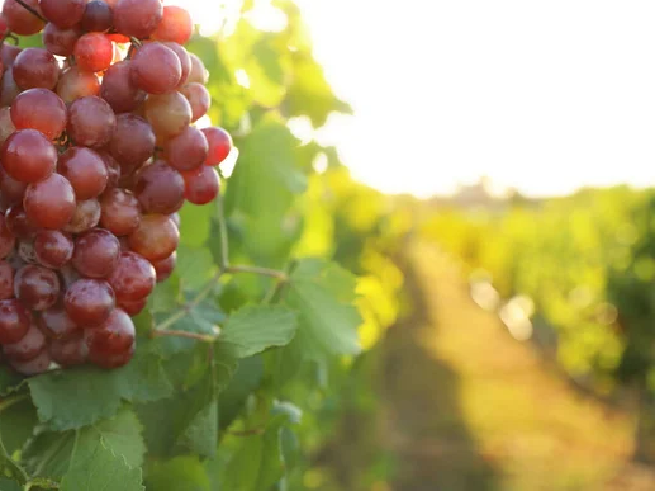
The grape leaf at [98, 391] sits 0.48 m from the camera.
Side to side, the width of the single grape at [50, 202] is about 0.02 m.
Measured in 3D, the distance from the grape leaf at [98, 391] to the single grape at [50, 202] is 0.09 m.
